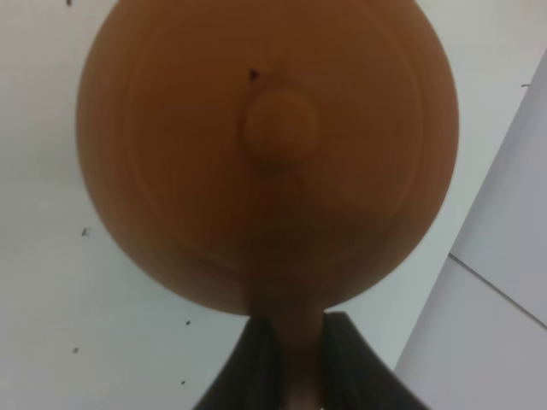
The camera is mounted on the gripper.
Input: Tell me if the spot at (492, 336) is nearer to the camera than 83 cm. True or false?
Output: True
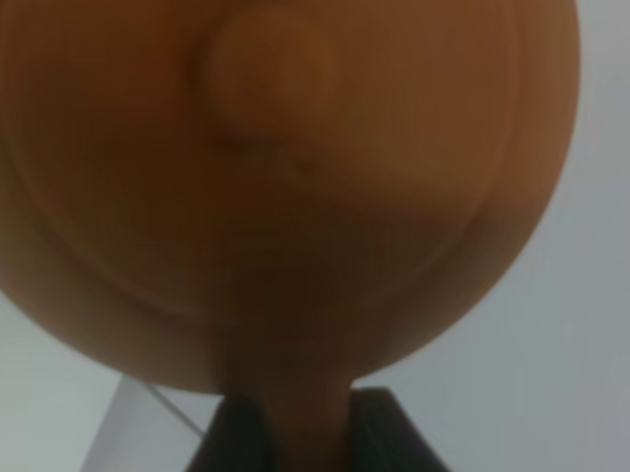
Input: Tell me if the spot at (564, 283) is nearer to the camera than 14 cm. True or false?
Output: False
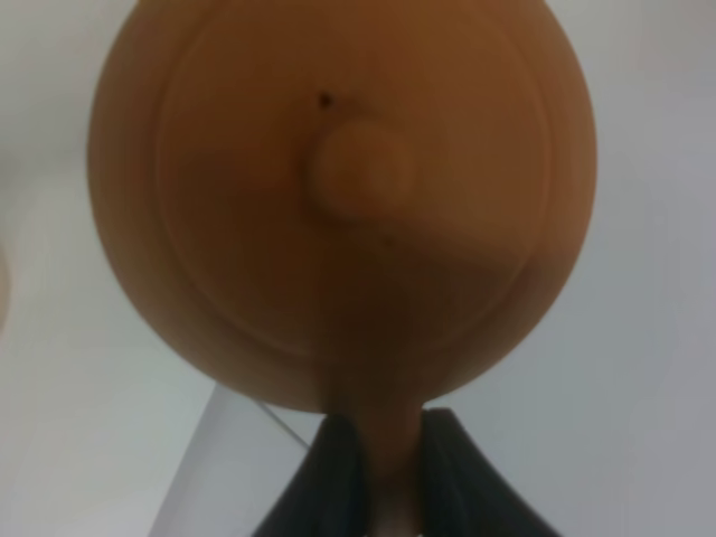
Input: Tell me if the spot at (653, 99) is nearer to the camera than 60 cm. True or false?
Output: True
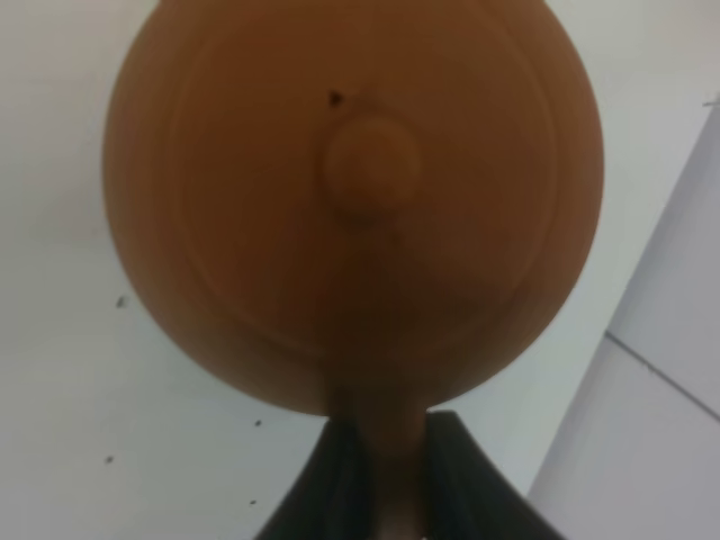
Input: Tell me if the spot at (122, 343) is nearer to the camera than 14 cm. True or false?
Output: False
